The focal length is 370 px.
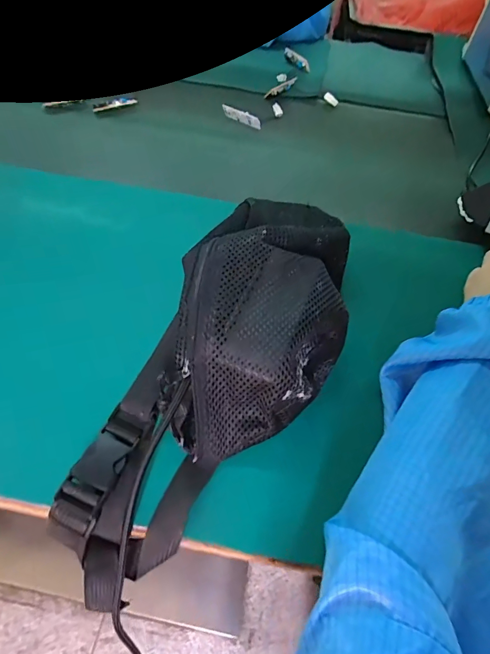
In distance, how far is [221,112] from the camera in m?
0.586

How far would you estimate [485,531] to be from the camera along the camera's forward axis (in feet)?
0.733

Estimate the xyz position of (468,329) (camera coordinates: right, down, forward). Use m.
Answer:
(0.171, 0.002, 0.283)

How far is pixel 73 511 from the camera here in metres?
0.243

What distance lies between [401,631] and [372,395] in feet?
0.560

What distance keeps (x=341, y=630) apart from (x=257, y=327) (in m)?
0.175

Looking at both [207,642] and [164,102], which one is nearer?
[164,102]

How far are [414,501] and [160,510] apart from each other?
16.4cm

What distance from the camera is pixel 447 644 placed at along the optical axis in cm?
17.1

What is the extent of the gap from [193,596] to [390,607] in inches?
32.23

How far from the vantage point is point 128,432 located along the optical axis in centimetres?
27.7

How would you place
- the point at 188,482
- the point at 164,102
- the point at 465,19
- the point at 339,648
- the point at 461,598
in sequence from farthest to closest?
1. the point at 465,19
2. the point at 164,102
3. the point at 188,482
4. the point at 461,598
5. the point at 339,648

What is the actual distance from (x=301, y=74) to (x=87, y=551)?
78.5 centimetres

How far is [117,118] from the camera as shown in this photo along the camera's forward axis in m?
0.578

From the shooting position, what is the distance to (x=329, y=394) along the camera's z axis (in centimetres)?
31.9

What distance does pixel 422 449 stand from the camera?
231 mm

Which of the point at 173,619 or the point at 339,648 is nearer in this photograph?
the point at 339,648

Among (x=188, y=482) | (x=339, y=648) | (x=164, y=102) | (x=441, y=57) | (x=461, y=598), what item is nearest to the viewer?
(x=339, y=648)

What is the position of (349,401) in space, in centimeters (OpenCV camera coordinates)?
(8.9, 6.3, 31.6)

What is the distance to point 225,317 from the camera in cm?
26.2

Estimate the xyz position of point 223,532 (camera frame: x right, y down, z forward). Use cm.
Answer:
(-1.4, 13.9, 25.1)

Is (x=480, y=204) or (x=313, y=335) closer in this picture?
(x=313, y=335)

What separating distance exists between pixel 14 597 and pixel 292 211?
97.3cm
